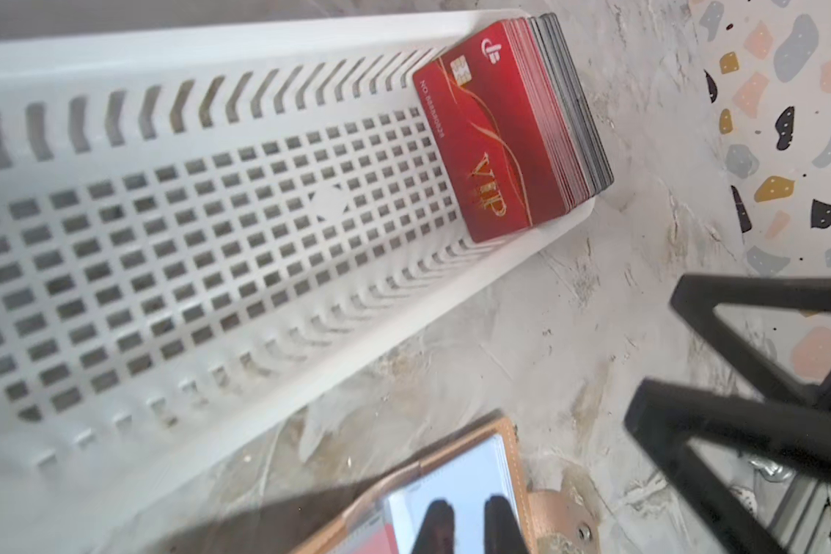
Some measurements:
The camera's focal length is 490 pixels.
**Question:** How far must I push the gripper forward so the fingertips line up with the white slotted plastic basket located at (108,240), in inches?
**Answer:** 2.8 in

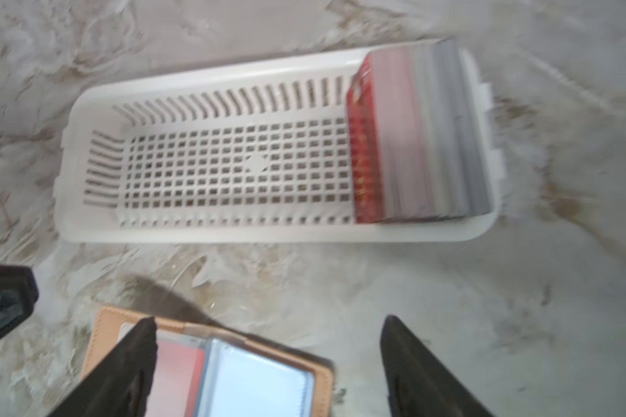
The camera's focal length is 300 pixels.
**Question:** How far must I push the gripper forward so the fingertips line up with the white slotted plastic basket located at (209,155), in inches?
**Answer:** 5.7 in

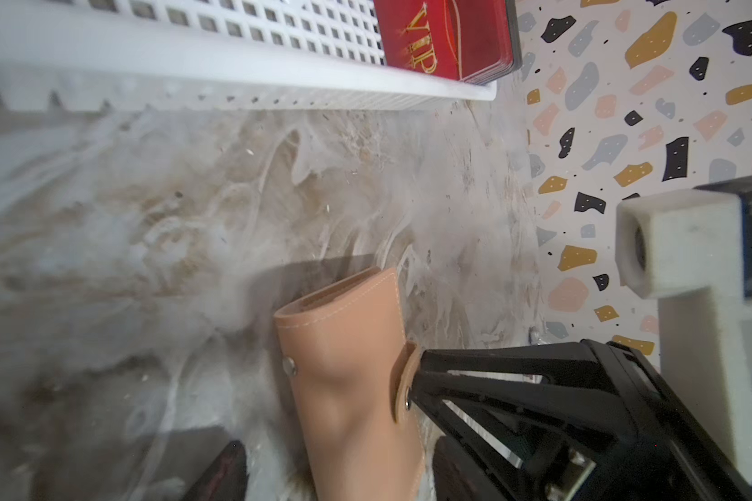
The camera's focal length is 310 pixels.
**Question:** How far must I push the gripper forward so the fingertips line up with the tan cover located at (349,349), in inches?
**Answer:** 0.9 in

